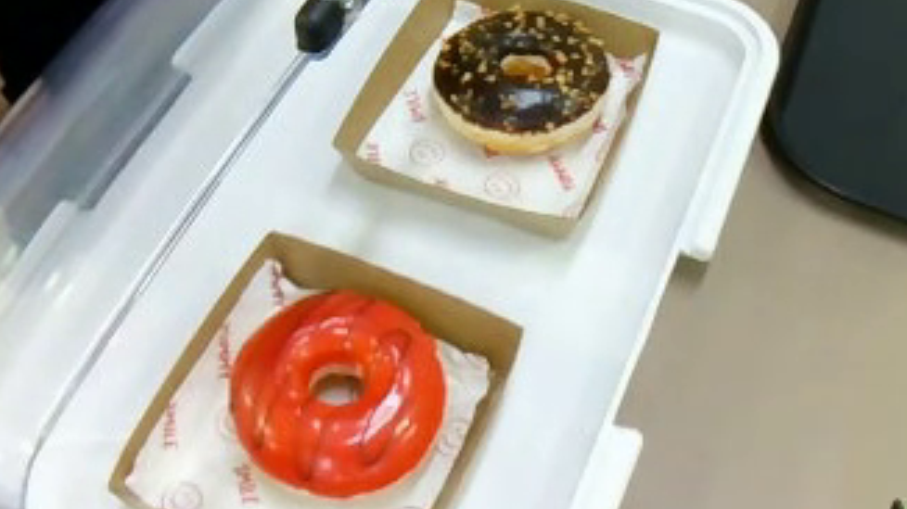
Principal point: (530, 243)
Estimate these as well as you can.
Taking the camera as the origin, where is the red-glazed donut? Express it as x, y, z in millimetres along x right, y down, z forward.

(-83, 83, 395)

